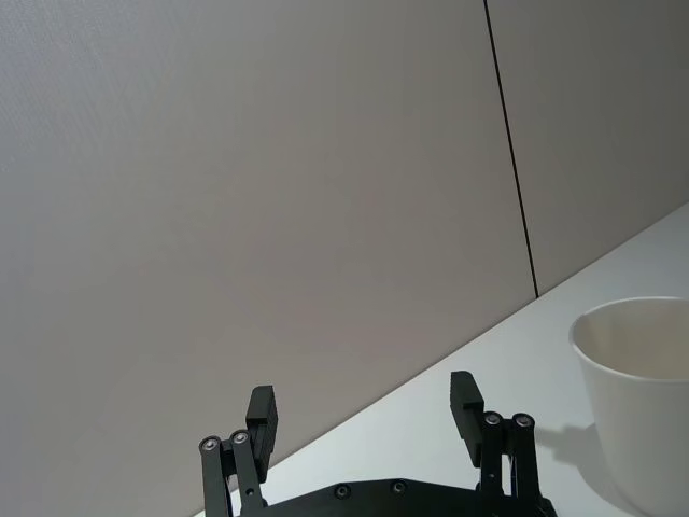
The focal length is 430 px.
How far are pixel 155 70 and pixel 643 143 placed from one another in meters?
0.629

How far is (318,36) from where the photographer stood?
14.14 inches

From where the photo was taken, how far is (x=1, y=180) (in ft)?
0.905

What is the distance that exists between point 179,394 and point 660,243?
617 mm

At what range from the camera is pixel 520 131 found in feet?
1.580

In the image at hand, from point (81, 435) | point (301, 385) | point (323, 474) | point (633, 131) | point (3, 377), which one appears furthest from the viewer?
point (633, 131)

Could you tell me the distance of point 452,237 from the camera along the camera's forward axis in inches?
17.96

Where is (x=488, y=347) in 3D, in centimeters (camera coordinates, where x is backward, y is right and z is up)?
(-46.4, 15.6, -10.4)

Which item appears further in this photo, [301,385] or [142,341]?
[301,385]

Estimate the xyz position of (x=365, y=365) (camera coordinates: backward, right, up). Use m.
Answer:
(-0.425, 0.019, -0.113)

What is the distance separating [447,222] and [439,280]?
0.063 meters

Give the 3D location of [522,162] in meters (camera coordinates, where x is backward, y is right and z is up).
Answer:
(-0.490, 0.205, 0.105)

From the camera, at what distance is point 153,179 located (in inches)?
12.47

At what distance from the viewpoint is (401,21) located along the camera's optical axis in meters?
0.394

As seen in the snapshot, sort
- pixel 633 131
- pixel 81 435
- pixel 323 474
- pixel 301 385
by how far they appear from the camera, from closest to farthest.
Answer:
pixel 81 435
pixel 323 474
pixel 301 385
pixel 633 131

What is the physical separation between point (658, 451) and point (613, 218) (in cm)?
44.1

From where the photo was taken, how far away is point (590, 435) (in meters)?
0.321

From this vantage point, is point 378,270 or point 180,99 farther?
point 378,270

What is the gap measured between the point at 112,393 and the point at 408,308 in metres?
0.276

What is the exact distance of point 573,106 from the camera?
51.7 cm

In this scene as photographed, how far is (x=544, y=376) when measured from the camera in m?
0.397

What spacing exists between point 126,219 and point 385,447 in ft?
0.932

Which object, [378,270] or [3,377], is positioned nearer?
[3,377]
